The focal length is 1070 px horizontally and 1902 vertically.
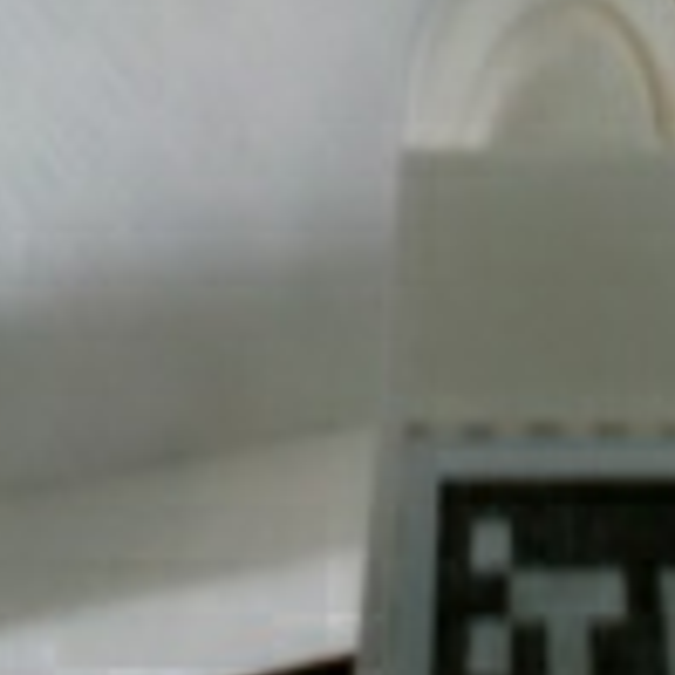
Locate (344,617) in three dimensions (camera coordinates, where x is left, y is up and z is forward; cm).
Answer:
(-0.1, -1.7, 12.0)

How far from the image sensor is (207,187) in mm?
137

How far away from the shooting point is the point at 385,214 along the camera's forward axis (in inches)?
5.40

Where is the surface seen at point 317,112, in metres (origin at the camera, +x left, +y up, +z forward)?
(0.003, 0.016, 0.136)

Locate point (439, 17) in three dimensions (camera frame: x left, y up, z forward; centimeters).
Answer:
(-1.2, 2.2, 13.2)

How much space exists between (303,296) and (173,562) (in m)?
0.025

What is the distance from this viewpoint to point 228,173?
13.7 centimetres

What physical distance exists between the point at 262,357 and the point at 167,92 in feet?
0.072

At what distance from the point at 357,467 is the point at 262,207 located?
22mm

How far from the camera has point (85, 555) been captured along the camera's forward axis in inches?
5.17

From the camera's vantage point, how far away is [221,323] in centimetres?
14.0

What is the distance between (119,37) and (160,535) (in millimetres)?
34

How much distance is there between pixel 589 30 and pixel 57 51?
0.209 feet

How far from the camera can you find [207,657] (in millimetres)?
120

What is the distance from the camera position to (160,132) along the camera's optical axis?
0.448 feet

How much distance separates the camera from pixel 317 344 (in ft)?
0.458

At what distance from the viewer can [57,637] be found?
12.2 cm

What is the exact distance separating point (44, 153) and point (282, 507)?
38 millimetres
